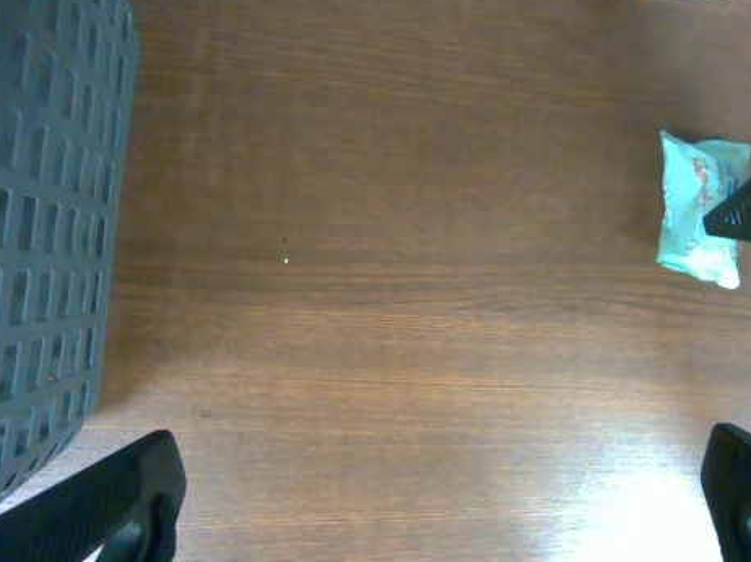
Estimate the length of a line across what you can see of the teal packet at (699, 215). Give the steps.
True size ≈ 11.3 cm
Edge pixels: (694, 277), (706, 142)
Apparent size = √((706 − 694)² + (277 − 142)²) = 136 px
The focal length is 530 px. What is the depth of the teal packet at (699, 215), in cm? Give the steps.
Distance = focal length × true size ÷ apparent size = 530 × 11.3 ÷ 136 = 44.0 cm
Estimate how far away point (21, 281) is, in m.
0.263
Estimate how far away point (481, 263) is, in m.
0.435
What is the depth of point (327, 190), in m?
0.421
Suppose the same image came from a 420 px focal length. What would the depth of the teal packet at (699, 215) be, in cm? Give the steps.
Distance = focal length × true size ÷ apparent size = 420 × 11.3 ÷ 136 = 34.9 cm
